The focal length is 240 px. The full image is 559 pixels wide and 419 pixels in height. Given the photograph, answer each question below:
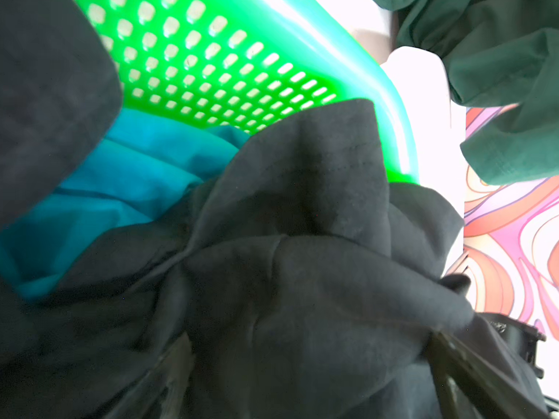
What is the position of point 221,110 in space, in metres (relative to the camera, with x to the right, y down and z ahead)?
(-0.028, -0.046, 0.125)

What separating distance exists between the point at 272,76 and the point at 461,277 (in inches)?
5.61

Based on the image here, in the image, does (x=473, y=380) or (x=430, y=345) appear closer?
(x=473, y=380)

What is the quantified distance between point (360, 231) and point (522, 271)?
713mm

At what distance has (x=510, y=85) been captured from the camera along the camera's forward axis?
0.206 m

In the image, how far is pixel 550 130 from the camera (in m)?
0.157

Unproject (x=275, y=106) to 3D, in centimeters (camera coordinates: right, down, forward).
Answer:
(-0.1, -4.9, 12.4)

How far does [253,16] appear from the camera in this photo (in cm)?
8.1

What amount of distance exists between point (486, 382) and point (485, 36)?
1.060 feet

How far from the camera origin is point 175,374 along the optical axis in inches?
3.54

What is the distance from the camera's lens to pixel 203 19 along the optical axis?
0.269 ft

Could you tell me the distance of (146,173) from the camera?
0.097 metres

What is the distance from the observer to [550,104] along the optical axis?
162mm

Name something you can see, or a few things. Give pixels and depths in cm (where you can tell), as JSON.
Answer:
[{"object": "black t-shirt", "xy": [297, 255]}, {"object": "turquoise t-shirt", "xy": [127, 180], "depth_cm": 9.5}]

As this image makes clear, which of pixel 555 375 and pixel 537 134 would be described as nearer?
pixel 537 134

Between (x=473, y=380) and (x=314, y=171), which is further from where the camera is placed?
(x=314, y=171)

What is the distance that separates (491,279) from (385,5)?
2.165ft

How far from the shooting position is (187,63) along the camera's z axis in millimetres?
100
